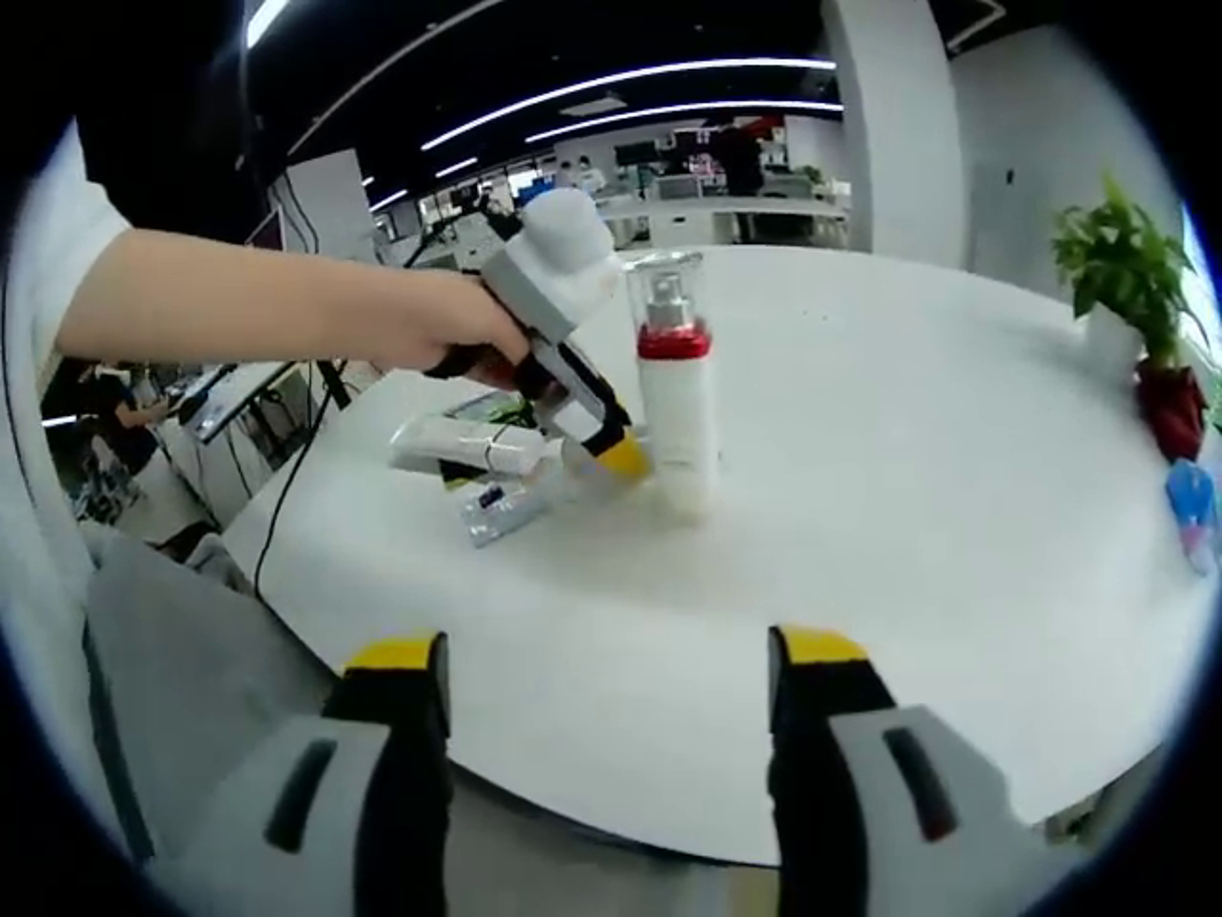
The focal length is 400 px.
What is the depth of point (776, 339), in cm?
45.9
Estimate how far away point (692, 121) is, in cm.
396.7
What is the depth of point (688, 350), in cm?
19.0
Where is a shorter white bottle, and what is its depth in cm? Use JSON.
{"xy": [673, 329], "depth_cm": 19.0}
